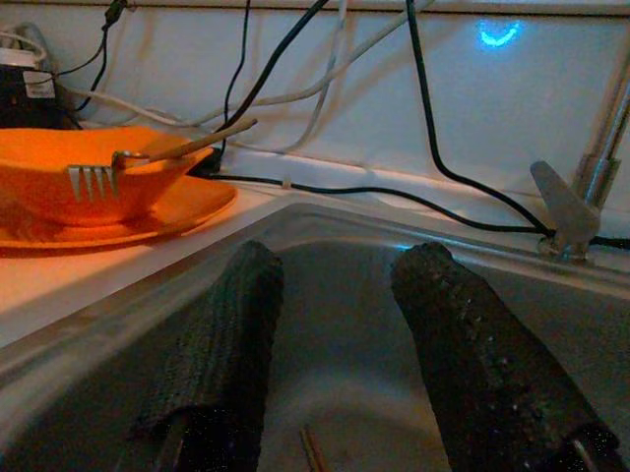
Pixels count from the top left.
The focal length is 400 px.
### Tell me how far into the scene the point at (291, 206) sits, measured from the camera. (Unit: m)
0.401 m

### The point at (47, 91) — depth in m?
0.552 m

### Report the depth value at the point at (346, 26). (Unit: m)
0.394 m

### Looking at this photo, what's the depth of the point at (591, 265) in m?
0.322 m

### What is the distance between the point at (258, 169) and the point at (205, 220), measured point to point in m?
0.174 m

### For this photo, is the point at (258, 169) or the point at (311, 259) closer to the camera?
the point at (311, 259)

### For the log: distance between the point at (311, 259) and the point at (346, 26) in m?
0.239 m

